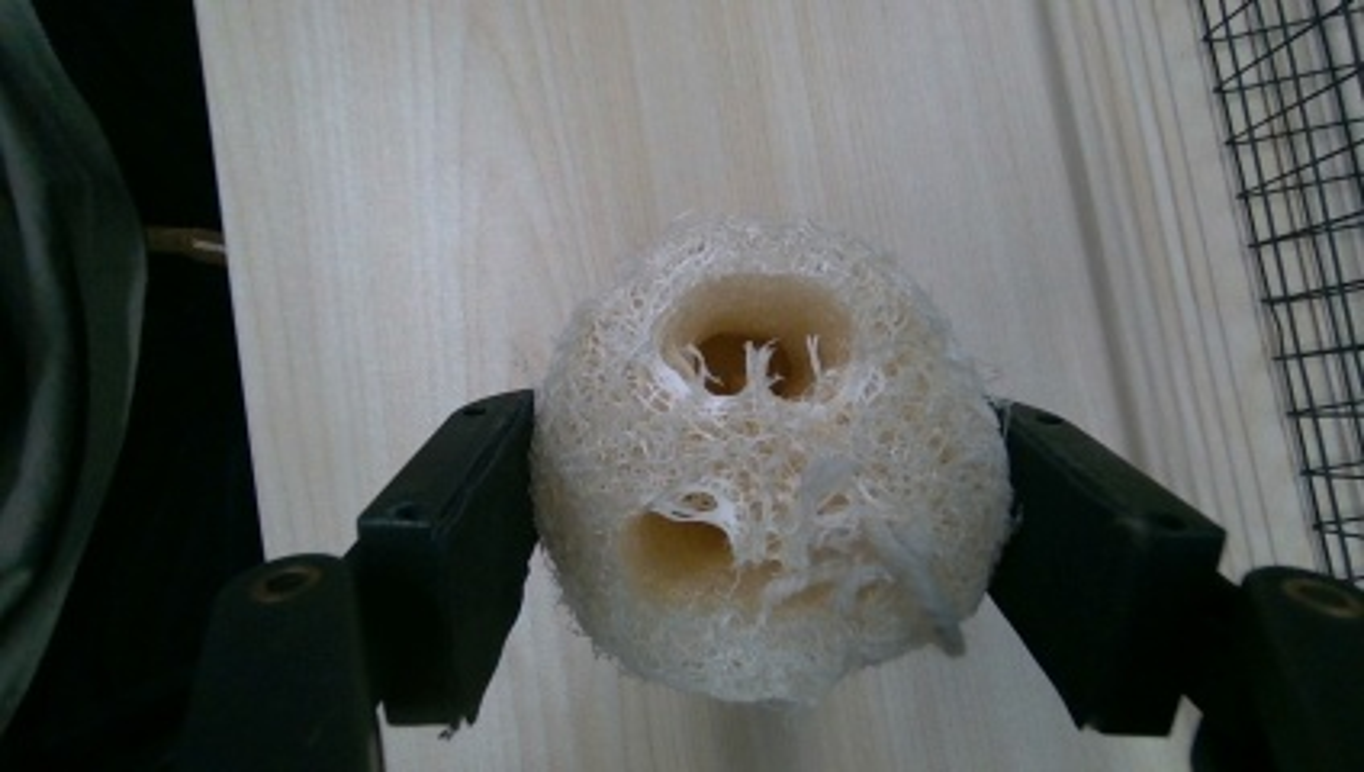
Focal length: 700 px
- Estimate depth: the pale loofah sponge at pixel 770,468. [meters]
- 0.078 meters
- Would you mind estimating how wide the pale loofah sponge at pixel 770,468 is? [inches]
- 2.2 inches
